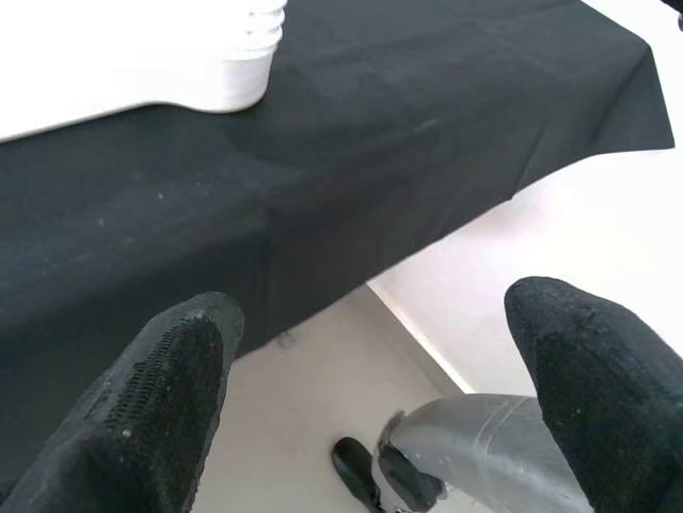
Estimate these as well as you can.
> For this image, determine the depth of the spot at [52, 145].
Approximately 18.9 cm
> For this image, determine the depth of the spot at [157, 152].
Approximately 20.4 cm
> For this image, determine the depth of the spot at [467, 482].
Approximately 39.8 cm
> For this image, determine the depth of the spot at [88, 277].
Approximately 16.6 cm
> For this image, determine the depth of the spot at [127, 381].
Approximately 6.5 cm
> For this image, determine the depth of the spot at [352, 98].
Approximately 26.9 cm
